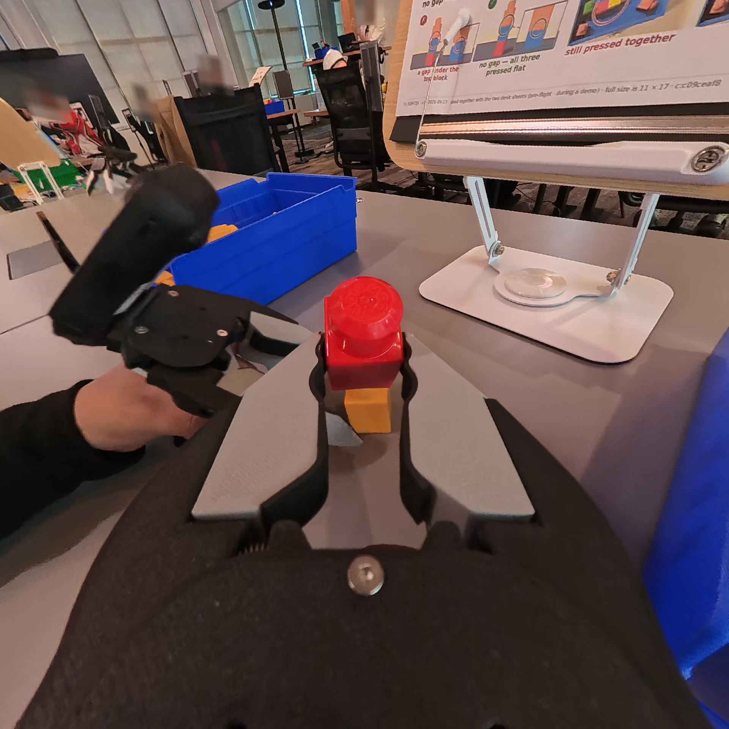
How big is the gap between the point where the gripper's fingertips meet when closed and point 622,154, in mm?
188

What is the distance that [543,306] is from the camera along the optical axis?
320 mm

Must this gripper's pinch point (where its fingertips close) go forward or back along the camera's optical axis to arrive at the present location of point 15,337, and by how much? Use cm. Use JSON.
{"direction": "forward", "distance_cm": 28.3}

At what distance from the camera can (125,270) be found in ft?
0.474

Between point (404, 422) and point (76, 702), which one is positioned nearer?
point (76, 702)

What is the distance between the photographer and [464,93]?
0.822 ft

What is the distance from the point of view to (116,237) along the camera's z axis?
0.134 m

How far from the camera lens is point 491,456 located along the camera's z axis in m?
0.075

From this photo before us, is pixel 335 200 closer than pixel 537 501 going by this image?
No

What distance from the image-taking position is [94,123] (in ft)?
13.023

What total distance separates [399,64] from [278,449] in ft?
1.219

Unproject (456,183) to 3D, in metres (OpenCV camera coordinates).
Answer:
(0.605, -1.186, 2.009)

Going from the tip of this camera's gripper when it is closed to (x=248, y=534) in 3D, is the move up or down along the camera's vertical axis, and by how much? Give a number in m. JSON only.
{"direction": "down", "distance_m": 0.048}

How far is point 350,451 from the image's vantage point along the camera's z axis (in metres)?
0.233

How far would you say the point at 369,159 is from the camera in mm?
2620

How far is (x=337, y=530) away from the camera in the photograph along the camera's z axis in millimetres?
193

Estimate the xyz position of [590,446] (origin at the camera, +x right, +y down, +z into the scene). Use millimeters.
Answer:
(156, 57, 211)

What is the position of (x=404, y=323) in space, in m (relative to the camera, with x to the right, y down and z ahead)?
(0.044, -0.046, 0.341)

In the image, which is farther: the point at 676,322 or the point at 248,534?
the point at 676,322

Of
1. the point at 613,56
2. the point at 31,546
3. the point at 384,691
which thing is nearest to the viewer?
the point at 384,691

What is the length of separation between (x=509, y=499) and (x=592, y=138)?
0.815 feet

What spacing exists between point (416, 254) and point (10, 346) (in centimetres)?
58.1

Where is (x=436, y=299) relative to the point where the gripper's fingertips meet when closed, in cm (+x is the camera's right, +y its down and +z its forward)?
(8.5, -6.2, 20.7)

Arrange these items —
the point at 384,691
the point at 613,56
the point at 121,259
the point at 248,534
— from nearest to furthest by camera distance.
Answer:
the point at 384,691 → the point at 248,534 → the point at 121,259 → the point at 613,56

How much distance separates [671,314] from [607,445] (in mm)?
187

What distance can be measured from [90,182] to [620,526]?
1743 mm

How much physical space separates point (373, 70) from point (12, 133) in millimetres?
1737
